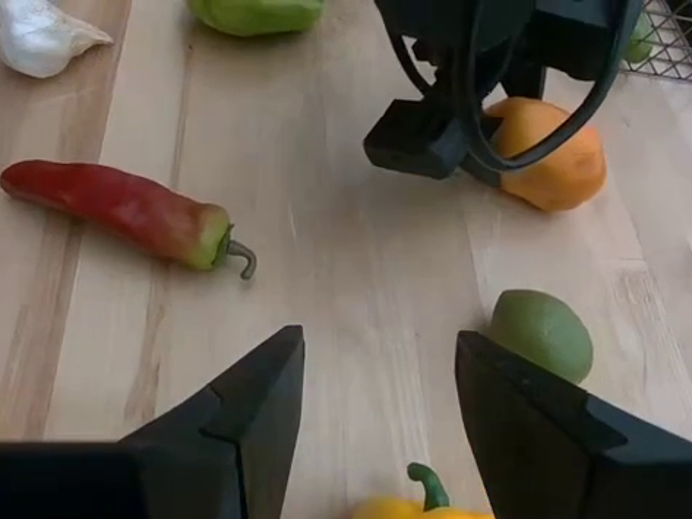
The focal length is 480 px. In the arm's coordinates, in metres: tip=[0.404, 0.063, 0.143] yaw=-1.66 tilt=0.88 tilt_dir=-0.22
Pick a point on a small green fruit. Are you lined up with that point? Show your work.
Small green fruit: pixel (537, 328)
Where the gripper would land, going straight down: (315, 445)
Error right in the image ≈ 0.113 m
Error up in the image ≈ 0.058 m
Image right, in the arm's axes = (cos(yaw), sin(yaw)) = (cos(-1.66), sin(-1.66)) = (-0.089, -0.996)
Image up, in the arm's axes = (-sin(yaw), cos(yaw)) = (0.996, -0.089)
Move = error right × image right + error up × image up = 0.113 × (-0.089, -0.996) + 0.058 × (0.996, -0.089) = (0.048, -0.118) m
Goal = tip + move = (0.404, 0.063) + (0.048, -0.118) = (0.452, -0.055) m
Length of the move = √(0.048² + (-0.118)²) = 0.127 m
Lined up (within 0.02 m)? 0.127 ≥ 0.02, so no
